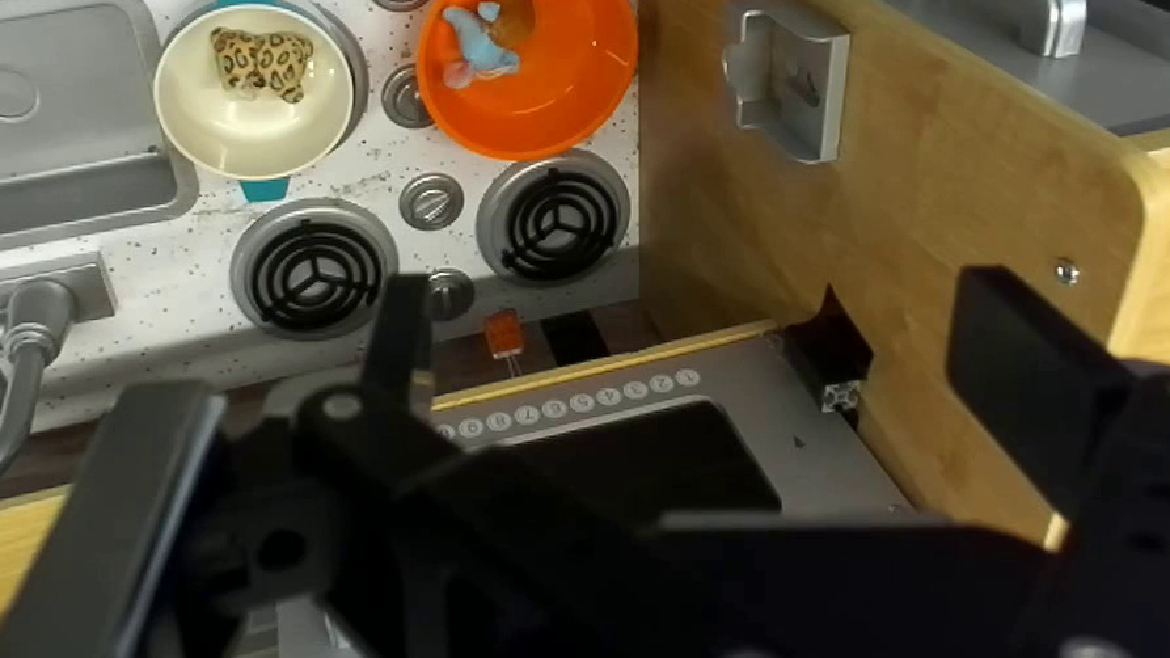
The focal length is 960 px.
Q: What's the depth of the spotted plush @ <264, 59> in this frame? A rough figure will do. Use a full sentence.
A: By my estimate, the spotted plush @ <264, 59> is 67cm from the camera.
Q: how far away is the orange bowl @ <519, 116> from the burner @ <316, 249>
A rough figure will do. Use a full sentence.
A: The distance separating the burner @ <316, 249> and the orange bowl @ <519, 116> is roughly 20cm.
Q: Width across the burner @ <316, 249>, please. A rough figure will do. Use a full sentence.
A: The physical width of the burner @ <316, 249> comes out to 13cm.
